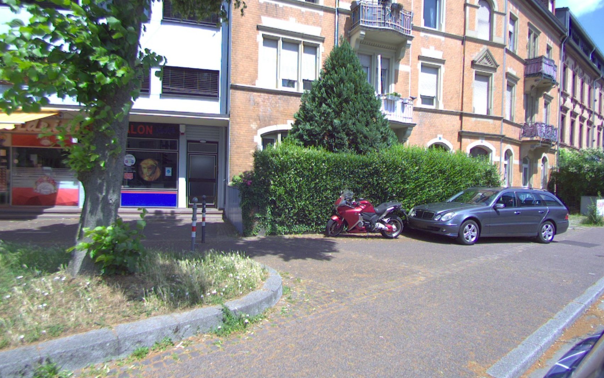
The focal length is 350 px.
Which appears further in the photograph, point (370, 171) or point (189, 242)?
point (370, 171)

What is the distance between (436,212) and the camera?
353 inches

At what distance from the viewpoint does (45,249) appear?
486cm

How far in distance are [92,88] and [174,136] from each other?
9949 mm

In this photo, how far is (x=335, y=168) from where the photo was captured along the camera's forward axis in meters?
9.47

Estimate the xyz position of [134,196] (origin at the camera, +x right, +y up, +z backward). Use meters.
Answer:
(-6.28, -0.28, -12.86)

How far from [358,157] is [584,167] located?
1986 centimetres

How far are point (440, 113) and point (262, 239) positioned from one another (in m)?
11.7

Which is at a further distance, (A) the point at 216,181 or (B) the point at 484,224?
(A) the point at 216,181

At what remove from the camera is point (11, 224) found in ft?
32.2

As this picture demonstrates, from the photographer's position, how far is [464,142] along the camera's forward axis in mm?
16658

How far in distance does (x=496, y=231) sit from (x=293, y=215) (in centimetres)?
527

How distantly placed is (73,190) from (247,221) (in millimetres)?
7944

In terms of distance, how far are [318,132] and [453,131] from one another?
8621mm

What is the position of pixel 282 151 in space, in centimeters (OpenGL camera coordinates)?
(-51, 92, -898)

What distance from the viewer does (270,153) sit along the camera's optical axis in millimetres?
8855

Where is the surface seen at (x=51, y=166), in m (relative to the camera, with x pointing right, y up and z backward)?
(-13.64, 1.18, -18.41)

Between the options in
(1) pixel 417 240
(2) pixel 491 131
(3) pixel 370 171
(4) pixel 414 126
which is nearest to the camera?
(1) pixel 417 240

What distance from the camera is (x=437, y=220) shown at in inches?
359

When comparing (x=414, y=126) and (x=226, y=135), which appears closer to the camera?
(x=226, y=135)

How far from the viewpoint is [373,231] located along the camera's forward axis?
9.25 m

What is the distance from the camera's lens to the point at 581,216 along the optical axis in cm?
1981

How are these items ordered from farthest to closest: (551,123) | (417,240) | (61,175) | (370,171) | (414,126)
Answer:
(551,123), (414,126), (61,175), (370,171), (417,240)
